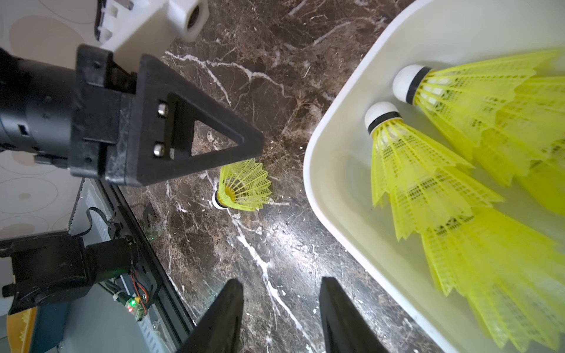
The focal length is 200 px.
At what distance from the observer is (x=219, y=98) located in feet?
0.953

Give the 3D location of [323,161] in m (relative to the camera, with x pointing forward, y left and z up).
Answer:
(0.157, -0.033, 0.010)

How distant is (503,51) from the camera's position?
12.5 cm

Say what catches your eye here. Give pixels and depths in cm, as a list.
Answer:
- storage box (315,153): 14.8 cm

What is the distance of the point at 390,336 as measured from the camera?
177 millimetres

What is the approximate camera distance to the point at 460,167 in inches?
4.95

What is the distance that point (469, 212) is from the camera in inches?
4.70

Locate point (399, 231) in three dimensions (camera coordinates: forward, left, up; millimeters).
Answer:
(141, -84, -37)

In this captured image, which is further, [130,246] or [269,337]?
[130,246]

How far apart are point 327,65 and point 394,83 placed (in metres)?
0.079

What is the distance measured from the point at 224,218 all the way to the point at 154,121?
19.0 cm

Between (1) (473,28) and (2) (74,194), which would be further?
(2) (74,194)

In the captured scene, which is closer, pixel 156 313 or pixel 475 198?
pixel 475 198

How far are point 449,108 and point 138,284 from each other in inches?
19.00

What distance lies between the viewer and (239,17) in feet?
0.909

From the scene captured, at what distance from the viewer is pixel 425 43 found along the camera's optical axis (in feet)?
0.463

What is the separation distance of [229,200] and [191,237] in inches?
4.17

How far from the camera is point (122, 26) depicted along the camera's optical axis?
0.409 ft
